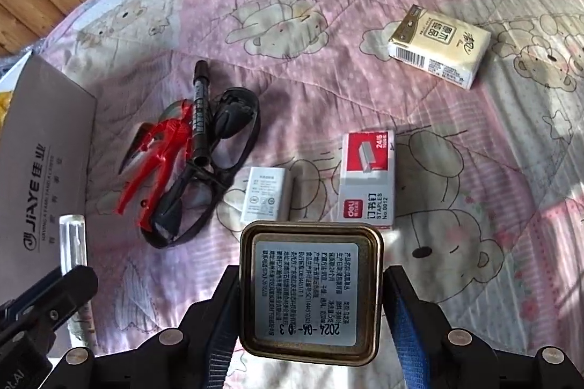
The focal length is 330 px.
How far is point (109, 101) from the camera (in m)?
0.342
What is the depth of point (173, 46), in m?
0.340
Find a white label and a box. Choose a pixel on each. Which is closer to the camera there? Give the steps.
White label: pixel (305, 291), depth ≈ 10.2 cm
Box: pixel (365, 191), depth ≈ 22.0 cm
Compare the depths: 10.2 < 22.0
Answer: white label
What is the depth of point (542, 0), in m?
0.250
